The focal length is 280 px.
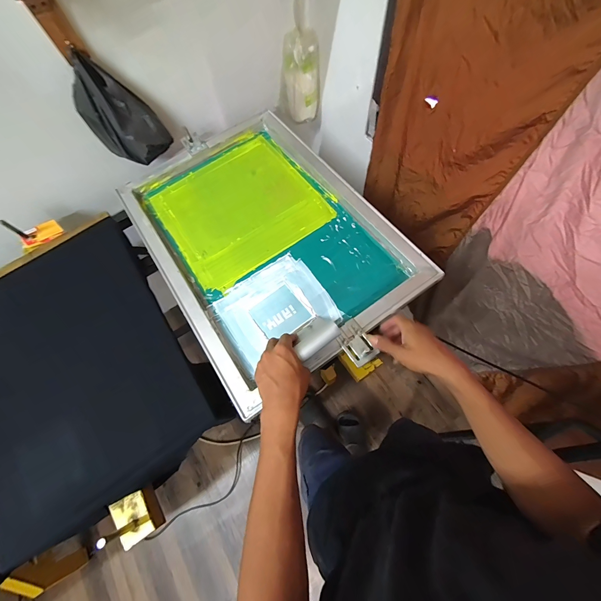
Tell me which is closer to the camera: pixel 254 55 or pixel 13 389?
pixel 13 389

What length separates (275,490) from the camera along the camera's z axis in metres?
0.325

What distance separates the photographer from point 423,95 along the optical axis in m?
0.635

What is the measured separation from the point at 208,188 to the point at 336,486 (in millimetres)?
732

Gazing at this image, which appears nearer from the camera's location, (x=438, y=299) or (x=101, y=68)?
(x=101, y=68)

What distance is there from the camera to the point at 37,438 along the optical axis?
0.595 meters

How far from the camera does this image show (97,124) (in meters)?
0.671

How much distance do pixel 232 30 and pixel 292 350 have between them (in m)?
0.882

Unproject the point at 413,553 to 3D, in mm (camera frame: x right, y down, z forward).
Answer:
(107, 238, 268)

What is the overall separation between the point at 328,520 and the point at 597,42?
82.2cm

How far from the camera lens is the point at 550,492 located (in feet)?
1.049

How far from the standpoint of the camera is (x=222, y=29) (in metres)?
0.750

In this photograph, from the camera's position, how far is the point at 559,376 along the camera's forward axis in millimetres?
721

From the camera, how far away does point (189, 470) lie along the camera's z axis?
123.7 cm

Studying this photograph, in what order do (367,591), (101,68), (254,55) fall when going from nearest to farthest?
(367,591) < (101,68) < (254,55)

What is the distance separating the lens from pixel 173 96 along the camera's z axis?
77.9cm

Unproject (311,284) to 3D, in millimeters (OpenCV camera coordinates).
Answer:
(24, -34, 602)

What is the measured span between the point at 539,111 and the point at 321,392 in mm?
1161

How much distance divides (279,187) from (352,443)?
104.6cm

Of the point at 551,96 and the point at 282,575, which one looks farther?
the point at 551,96

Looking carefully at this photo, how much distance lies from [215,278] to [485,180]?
0.630 meters

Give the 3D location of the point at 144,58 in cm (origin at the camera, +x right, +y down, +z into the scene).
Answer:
(-38.0, -58.8, 69.1)

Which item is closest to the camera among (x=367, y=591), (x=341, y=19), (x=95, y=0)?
(x=367, y=591)
